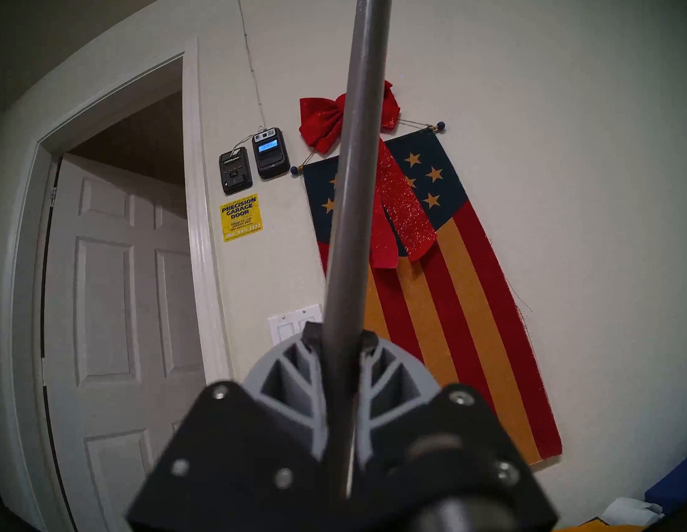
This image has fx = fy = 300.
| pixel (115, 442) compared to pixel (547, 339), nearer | Pixel (547, 339). |
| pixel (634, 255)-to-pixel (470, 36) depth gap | 2.5 in. |
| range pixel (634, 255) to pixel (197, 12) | 18.2 in. |
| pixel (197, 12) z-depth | 11.2 in. |
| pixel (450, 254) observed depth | 6.7 in. |
